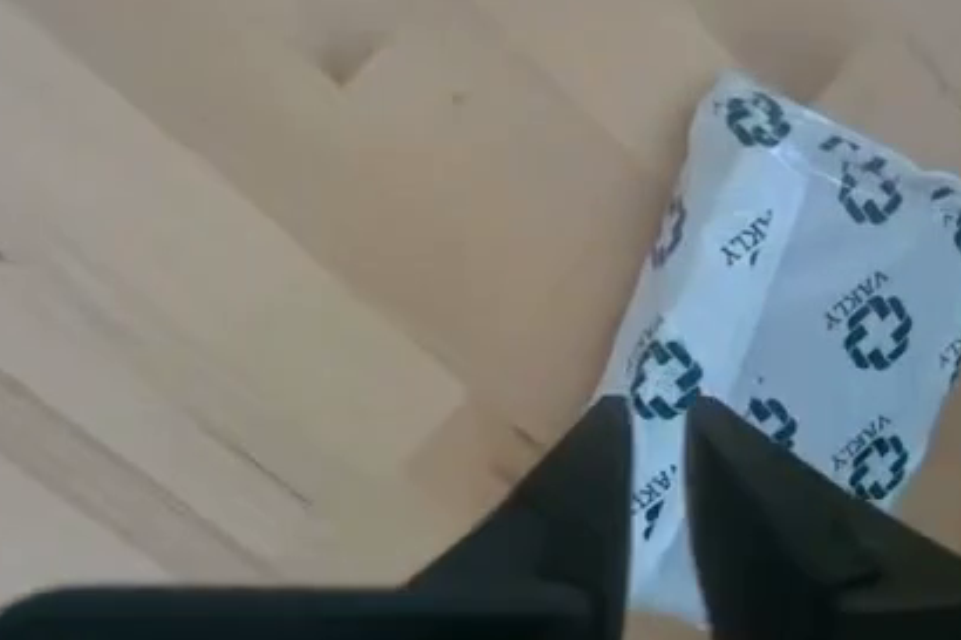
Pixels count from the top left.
<question>If the hand keeps moving straight where it points, how far until the fingertips are level with the white dark-dotted soft packet located at (819, 338) in millimeters? Just the number.</question>
<answer>110</answer>
<question>Looking at the image, does the white dark-dotted soft packet located at (819, 338) sit to the right of the end effector? Answer yes or no.</question>
<answer>yes</answer>
